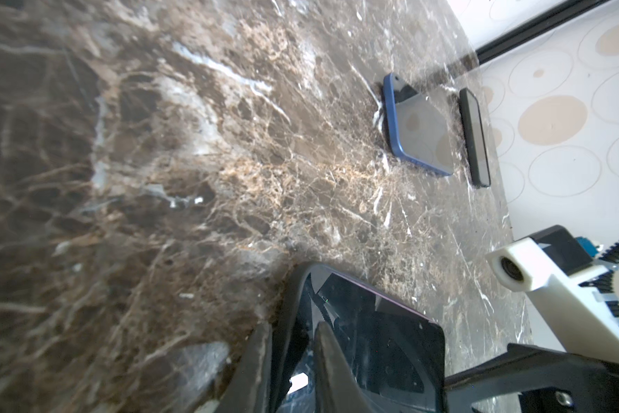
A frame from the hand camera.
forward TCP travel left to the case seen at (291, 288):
1.7 cm.
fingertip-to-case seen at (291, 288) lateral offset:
0.1 cm right.
